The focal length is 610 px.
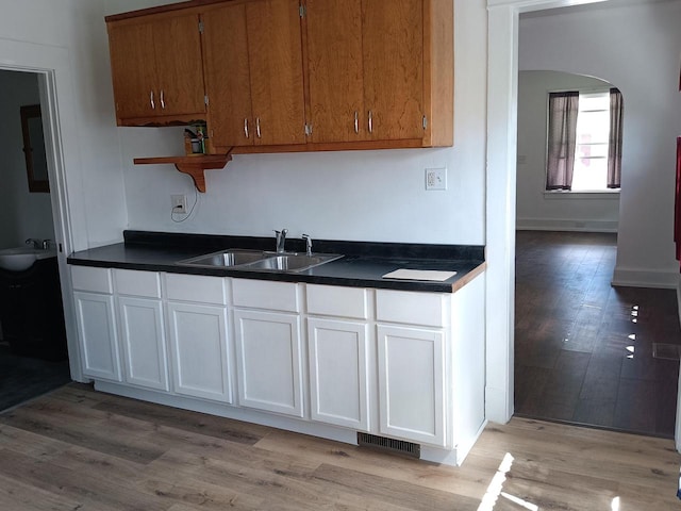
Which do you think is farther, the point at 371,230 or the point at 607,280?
the point at 607,280

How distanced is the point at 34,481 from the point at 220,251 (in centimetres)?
149

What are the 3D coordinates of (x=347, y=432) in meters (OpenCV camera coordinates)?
(0.03, 0.84, 2.90)

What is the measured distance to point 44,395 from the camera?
363 cm

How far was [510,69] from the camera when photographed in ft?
9.07

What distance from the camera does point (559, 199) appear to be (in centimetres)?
973

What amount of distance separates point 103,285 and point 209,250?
24.7 inches

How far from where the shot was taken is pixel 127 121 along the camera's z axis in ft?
11.3

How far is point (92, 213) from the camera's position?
377 centimetres

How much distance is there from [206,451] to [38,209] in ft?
8.90

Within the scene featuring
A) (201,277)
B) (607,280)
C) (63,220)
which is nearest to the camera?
(201,277)

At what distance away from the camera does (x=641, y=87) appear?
18.1 feet

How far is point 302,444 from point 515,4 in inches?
88.1

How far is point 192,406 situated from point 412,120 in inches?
75.8

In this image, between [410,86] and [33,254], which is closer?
[410,86]

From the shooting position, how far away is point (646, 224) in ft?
18.9

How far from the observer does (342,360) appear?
109 inches

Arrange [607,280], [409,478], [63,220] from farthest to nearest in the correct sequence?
[607,280] → [63,220] → [409,478]

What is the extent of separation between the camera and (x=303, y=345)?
2.84 metres

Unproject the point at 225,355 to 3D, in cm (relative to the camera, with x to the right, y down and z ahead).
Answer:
(-58, 50, 308)

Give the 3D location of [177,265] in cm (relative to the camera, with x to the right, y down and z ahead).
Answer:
(-84, 5, 312)

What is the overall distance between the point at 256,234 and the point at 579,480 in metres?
2.10

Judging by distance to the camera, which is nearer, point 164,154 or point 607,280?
point 164,154
